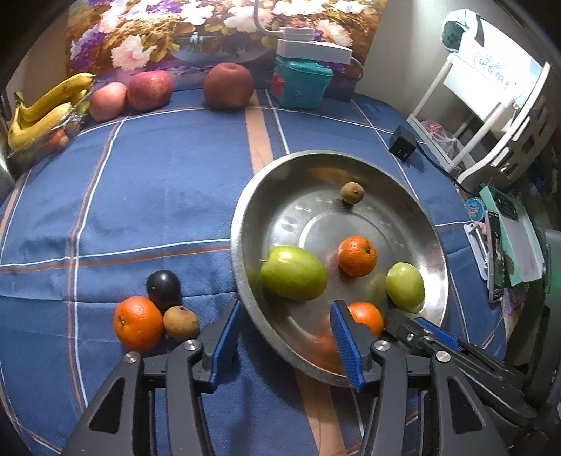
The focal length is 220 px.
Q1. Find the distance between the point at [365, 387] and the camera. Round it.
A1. The depth is 6cm.

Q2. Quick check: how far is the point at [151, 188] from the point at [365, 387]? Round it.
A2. About 23cm apart.

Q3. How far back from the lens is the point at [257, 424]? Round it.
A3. Roughly 12cm.

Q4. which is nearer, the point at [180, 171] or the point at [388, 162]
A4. Should be the point at [180, 171].

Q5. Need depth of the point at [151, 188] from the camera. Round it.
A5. That's 18cm.

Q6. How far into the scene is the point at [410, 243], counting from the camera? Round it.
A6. Roughly 23cm from the viewpoint.

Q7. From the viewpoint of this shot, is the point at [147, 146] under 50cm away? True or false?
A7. True

